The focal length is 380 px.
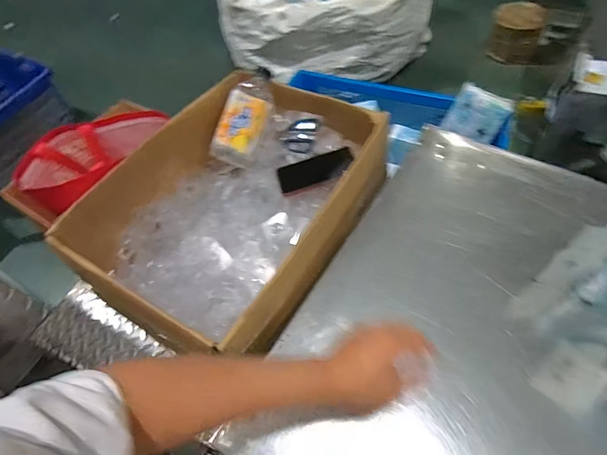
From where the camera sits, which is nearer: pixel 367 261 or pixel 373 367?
pixel 373 367

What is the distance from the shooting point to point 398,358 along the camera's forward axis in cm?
38.5

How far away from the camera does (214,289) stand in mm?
702

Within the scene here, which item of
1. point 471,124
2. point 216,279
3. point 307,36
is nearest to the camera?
point 216,279

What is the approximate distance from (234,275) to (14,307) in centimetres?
63.3

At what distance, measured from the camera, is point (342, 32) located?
1769 millimetres

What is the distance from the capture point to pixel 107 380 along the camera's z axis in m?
0.274

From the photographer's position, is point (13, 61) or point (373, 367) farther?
point (13, 61)

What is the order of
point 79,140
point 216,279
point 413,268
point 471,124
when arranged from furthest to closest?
point 471,124 → point 79,140 → point 216,279 → point 413,268

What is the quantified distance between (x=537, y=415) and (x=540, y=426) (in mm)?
14

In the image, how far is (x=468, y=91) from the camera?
1209 millimetres

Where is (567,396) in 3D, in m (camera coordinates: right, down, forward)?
(0.396, 0.254, 0.570)

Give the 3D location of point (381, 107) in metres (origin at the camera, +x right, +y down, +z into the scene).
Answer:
(0.293, -0.455, 1.439)

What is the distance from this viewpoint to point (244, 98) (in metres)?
0.785

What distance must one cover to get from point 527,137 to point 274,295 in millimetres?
1762

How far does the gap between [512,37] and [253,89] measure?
6.105ft

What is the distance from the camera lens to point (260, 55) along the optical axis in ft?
6.337

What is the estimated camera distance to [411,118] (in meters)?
1.435

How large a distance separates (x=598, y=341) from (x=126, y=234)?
82.2cm

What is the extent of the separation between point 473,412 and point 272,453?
0.281m

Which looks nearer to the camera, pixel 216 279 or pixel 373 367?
pixel 373 367

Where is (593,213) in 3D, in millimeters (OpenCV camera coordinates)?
(519, -25, 681)

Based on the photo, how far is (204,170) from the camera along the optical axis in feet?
2.856
